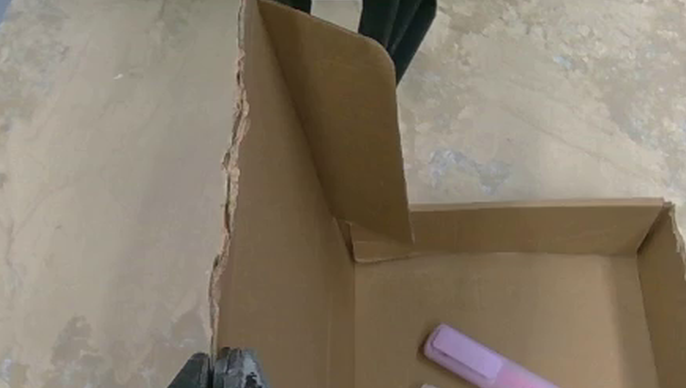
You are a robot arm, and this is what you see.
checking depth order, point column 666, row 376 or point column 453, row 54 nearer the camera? point column 666, row 376
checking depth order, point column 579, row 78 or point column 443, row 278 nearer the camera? point column 443, row 278
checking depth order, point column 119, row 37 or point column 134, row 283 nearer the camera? point column 134, row 283
